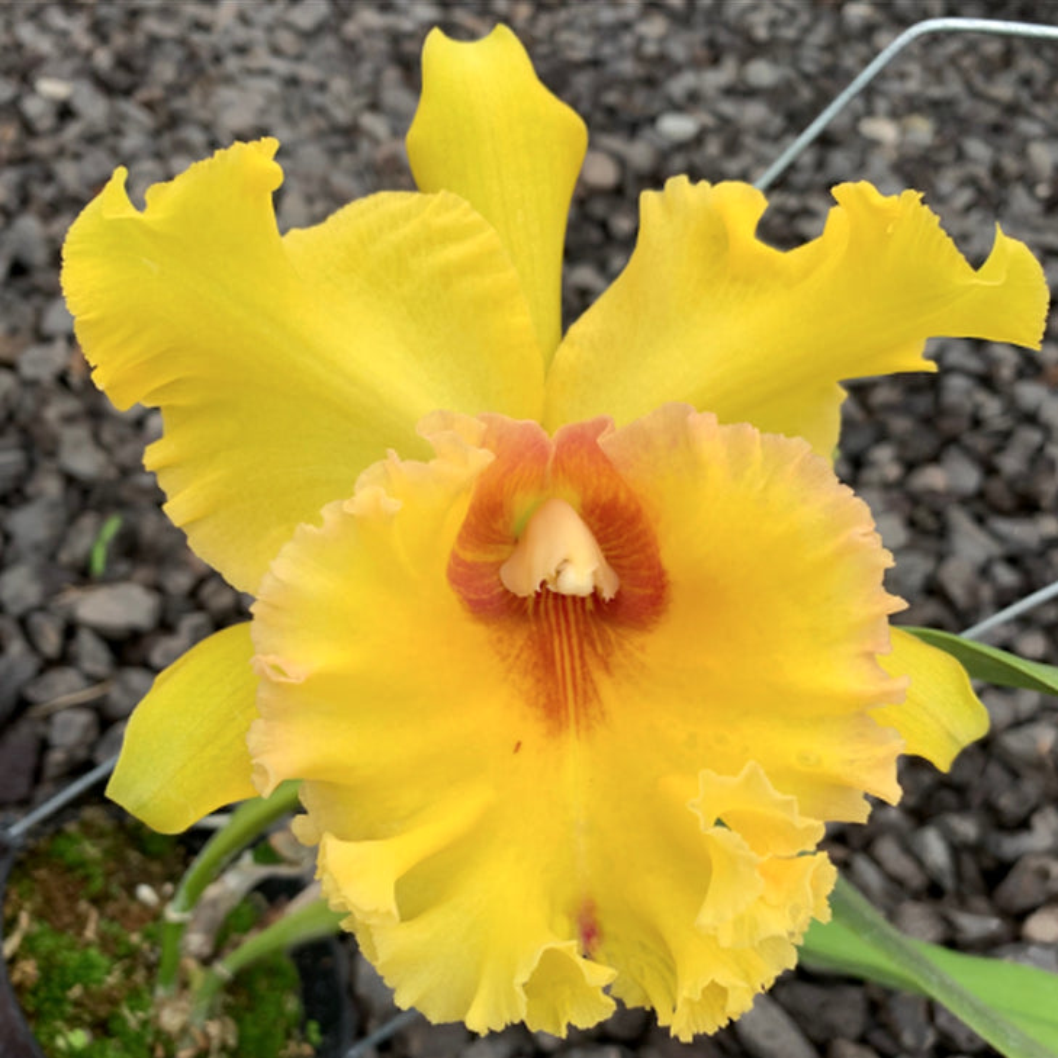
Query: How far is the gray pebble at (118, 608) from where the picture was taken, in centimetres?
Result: Approx. 41.4 cm
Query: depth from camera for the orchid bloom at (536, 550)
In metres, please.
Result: Approx. 0.245 m
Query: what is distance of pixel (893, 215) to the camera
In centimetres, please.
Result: Approx. 22.5 cm
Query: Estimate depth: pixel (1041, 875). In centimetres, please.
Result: Approx. 39.1 cm
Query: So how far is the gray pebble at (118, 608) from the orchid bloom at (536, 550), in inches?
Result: Approx. 7.8 in
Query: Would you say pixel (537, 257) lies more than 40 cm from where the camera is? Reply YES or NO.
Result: NO
